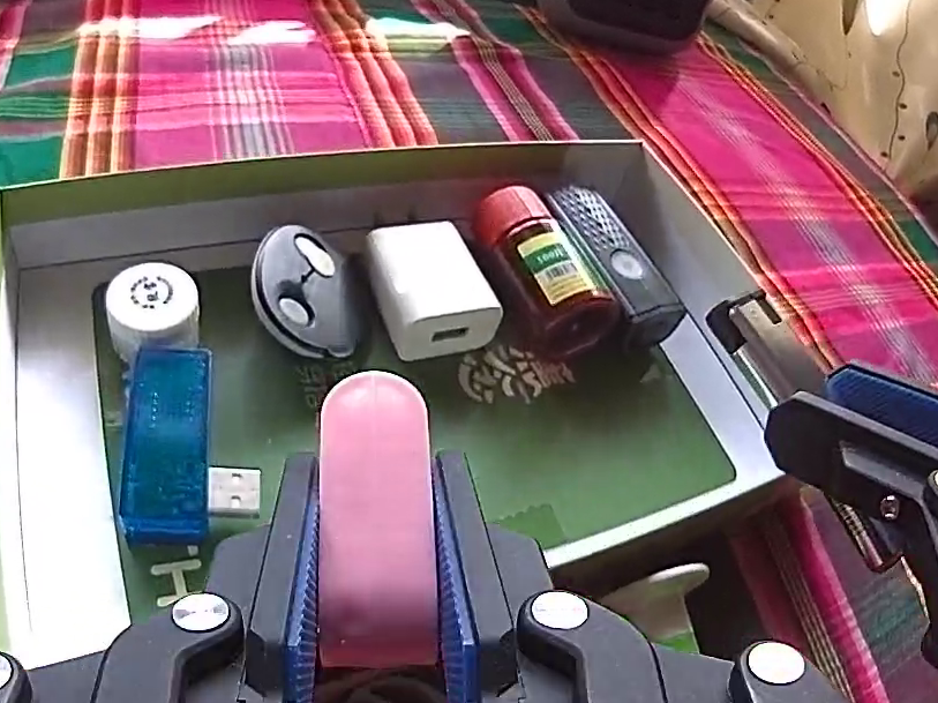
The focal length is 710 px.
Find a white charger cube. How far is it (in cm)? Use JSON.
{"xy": [437, 305], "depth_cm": 20.7}
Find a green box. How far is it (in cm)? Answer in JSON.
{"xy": [610, 514], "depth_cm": 18.9}
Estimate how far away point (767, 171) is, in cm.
34.6
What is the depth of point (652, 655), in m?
0.067
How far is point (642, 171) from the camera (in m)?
0.267
